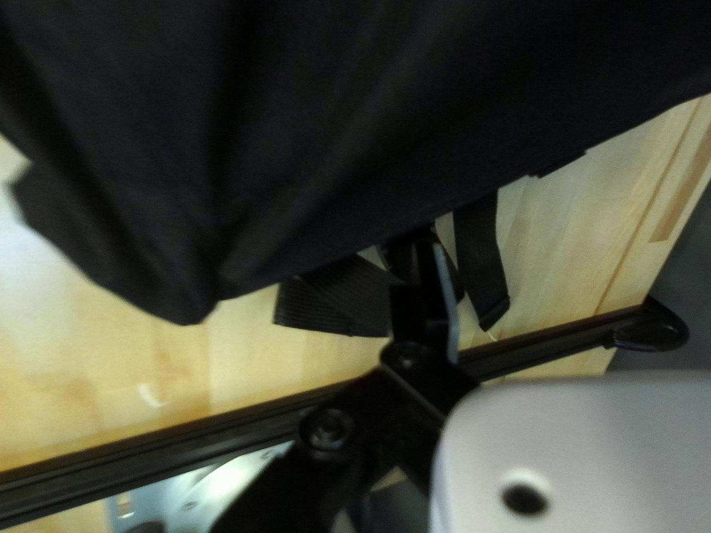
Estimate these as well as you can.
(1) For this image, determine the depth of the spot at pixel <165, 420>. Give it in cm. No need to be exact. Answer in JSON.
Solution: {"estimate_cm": 30}
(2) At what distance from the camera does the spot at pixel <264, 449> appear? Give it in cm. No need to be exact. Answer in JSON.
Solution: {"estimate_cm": 34}
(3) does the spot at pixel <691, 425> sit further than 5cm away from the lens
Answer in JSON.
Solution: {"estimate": true}
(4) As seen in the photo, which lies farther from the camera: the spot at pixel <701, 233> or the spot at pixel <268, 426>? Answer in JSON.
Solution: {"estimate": "spot at pixel <701, 233>"}
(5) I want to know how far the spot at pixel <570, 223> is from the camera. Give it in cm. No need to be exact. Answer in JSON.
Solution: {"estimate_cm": 37}
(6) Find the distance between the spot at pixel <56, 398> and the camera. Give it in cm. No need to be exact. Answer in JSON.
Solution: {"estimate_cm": 26}
